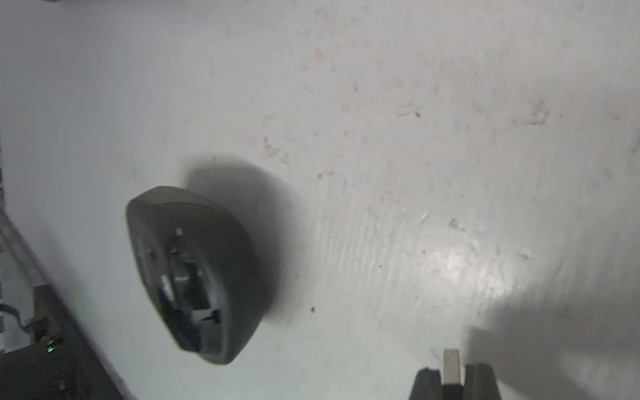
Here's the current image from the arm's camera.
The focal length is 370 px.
1. Can you measure the wireless mouse receiver at (x=451, y=363) to the desk at (x=556, y=83)? Use centimeters. A rough figure will do.
About 7 cm
2. the wireless mouse receiver at (x=451, y=363) further than 4 cm from cam
Yes
3. Estimate the true distance between the surface at (x=357, y=105) and the surface at (x=88, y=150). Use centimeters. A rough figure will do.
About 25 cm
4. Quick one: the surface at (x=291, y=32) nearer the lens than the desk at (x=556, y=83)?
No
5. What's the distance from my viewpoint to the surface at (x=11, y=239)? Use centimeters. A rough figure will do.
About 51 cm
6. I need to know which is nearer the camera, the surface at (x=52, y=46) or the surface at (x=155, y=367).
The surface at (x=155, y=367)
7. How far back from the surface at (x=357, y=105) is the surface at (x=117, y=217) along the optical axis? Use centimeters. A rough figure will do.
About 16 cm
